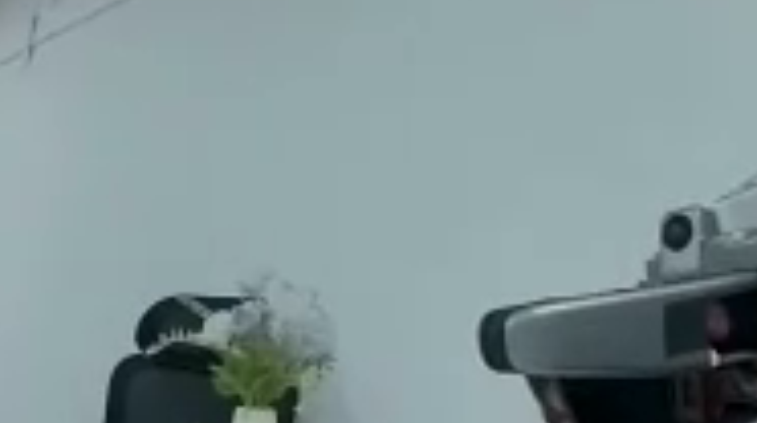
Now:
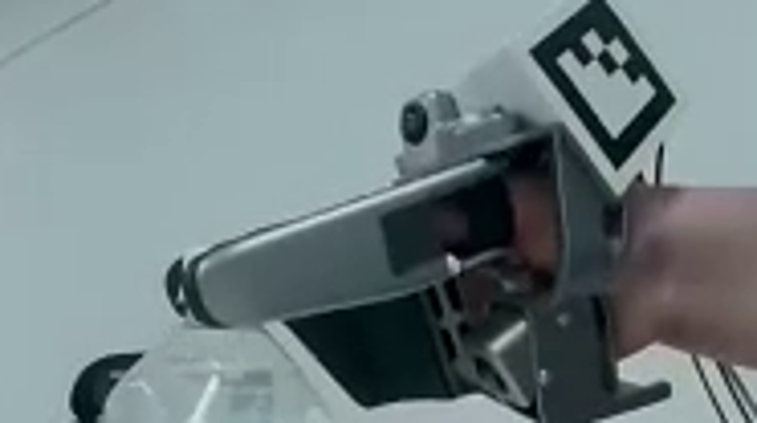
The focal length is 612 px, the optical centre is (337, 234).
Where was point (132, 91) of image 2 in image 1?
[229, 46]
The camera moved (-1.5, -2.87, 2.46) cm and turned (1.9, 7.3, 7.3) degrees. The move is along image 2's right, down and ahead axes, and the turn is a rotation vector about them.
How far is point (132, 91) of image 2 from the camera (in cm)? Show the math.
In image 1: (229, 46)
Lens distortion: too large to triangulate
Estimated depth ≈ 156.6 cm
